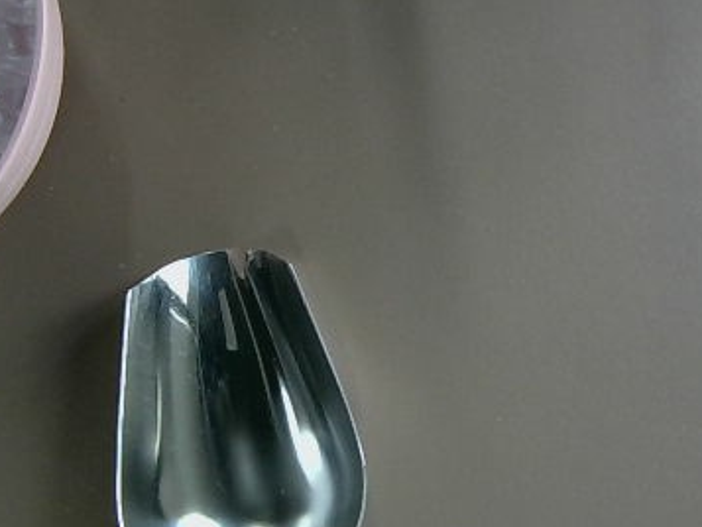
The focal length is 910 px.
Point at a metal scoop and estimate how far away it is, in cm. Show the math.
Location: (242, 470)
Opposite edges: (118, 493), (364, 493)
Size in pixels = 364 - 118 = 246 px
Physical size ~ 9.7 cm
Distance from the camera = focal length * physical size / size in pixels = 910 * 9.7 / 246 = 35.9 cm
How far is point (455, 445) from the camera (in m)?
0.40
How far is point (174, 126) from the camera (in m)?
0.40
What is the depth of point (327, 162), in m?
0.40
